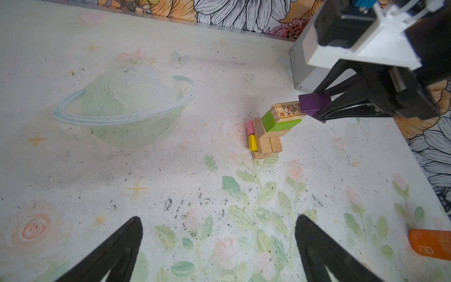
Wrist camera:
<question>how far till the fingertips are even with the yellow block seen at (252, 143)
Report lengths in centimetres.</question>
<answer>23.2 centimetres.</answer>
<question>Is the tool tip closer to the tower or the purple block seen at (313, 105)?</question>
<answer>The purple block.</answer>
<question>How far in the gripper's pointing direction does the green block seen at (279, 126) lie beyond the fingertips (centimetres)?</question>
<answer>20.1 centimetres.</answer>
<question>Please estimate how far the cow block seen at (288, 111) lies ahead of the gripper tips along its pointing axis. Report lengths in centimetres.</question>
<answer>19.9 centimetres.</answer>
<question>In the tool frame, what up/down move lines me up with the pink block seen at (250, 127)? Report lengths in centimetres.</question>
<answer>Down 5.5 centimetres.</answer>
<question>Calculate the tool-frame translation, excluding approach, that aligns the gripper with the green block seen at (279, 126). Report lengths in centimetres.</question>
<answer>Right 11.0 centimetres and down 2.7 centimetres.</answer>
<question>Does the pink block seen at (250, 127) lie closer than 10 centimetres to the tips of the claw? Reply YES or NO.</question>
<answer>NO.</answer>
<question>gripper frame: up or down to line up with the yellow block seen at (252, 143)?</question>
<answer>Down.</answer>
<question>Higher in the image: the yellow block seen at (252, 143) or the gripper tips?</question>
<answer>The yellow block seen at (252, 143).</answer>
